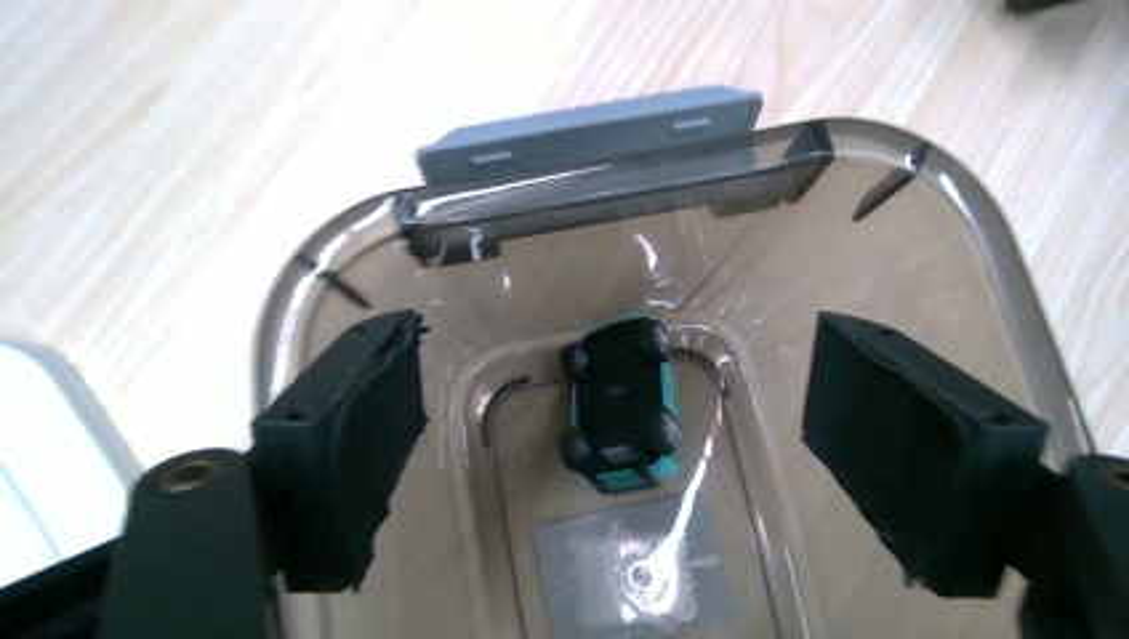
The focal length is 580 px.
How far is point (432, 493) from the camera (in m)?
0.237
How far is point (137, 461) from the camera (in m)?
0.235
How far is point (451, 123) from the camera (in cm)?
26.7
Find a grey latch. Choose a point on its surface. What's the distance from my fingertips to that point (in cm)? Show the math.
Where the fingertips would meet: at (616, 352), depth ≈ 11.2 cm
Grey latch: at (597, 131), depth ≈ 14.3 cm
Ahead = object depth - fingertip depth = 14.3 - 11.2 = 3.1 cm
Right of the fingertips ≈ -0.2 cm
Down from the fingertips ≈ -5.3 cm
Distance = √(ahead² + right² + down²) = √(3.1² + (-0.2)² + (-5.3)²) = 6.1 cm
